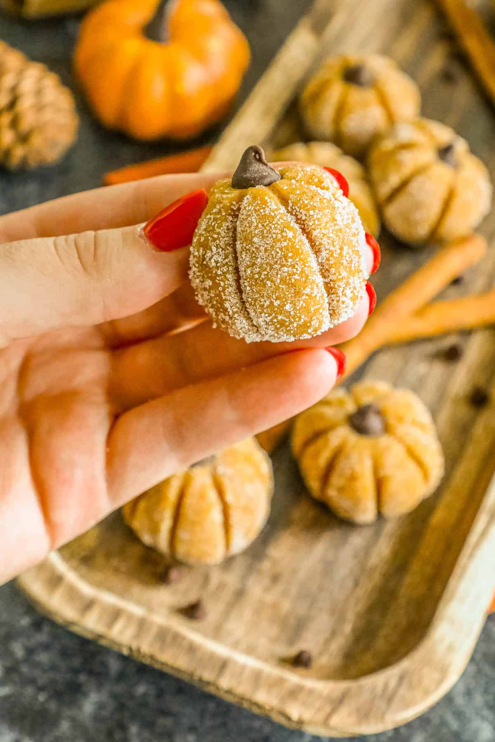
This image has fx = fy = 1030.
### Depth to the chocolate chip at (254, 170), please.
7.8 in.

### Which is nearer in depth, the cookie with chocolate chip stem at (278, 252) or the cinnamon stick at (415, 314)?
The cookie with chocolate chip stem.

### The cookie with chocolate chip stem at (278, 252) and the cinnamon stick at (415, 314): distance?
5.0 in.

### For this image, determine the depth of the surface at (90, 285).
8.2 in.

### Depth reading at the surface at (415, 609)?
10.9 in.

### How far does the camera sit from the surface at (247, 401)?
9.0 in.

